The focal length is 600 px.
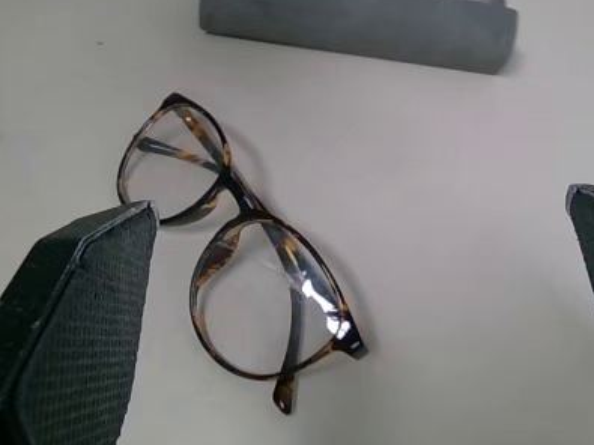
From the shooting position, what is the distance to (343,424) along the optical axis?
0.18m

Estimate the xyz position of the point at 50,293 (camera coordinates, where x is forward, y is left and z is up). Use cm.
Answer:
(6.7, 2.7, -0.8)

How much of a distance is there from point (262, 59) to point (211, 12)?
0.109 ft

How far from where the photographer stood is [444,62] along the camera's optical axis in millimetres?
290

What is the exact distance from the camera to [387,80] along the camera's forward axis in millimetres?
288

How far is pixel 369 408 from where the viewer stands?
0.602ft

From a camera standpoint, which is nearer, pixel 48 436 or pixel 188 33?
pixel 48 436

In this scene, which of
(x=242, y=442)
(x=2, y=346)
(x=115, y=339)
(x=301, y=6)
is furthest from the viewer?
(x=301, y=6)

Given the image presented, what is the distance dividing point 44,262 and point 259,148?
0.601 ft

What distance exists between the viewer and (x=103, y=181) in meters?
0.23

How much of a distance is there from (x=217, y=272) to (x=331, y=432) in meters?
0.07

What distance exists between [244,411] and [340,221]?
8.1cm

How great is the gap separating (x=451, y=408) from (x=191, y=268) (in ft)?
0.32

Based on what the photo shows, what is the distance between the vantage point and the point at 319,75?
286mm

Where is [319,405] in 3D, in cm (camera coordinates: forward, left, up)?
(18.3, -0.7, -5.5)

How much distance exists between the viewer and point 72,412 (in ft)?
0.23

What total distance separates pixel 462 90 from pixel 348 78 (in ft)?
0.19

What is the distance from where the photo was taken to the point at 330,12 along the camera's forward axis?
27.7 centimetres

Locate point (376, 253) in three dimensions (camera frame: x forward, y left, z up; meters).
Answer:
(0.220, -0.030, -0.011)

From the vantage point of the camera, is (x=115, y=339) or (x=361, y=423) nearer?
(x=115, y=339)

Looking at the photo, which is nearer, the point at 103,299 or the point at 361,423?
the point at 103,299

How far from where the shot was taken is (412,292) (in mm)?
210

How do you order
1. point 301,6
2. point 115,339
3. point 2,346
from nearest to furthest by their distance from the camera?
point 2,346, point 115,339, point 301,6
